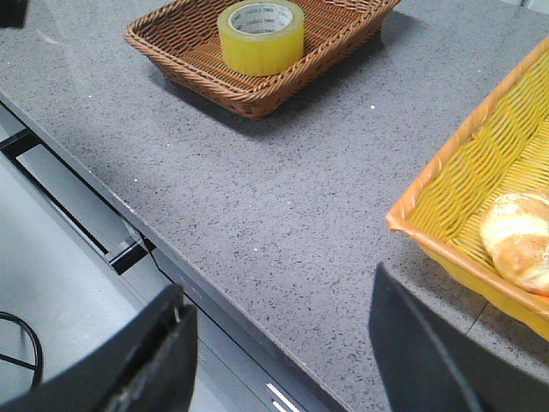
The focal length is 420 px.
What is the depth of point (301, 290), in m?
0.356
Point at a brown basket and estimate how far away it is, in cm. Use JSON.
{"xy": [177, 36], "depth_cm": 58.5}
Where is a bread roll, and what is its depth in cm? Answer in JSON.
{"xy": [515, 222], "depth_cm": 31.7}
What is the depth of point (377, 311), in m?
0.107
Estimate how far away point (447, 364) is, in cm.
7.2
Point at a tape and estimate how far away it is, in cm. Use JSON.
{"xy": [258, 46], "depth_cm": 50.8}
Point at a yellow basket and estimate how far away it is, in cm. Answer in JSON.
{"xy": [496, 154], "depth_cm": 40.6}
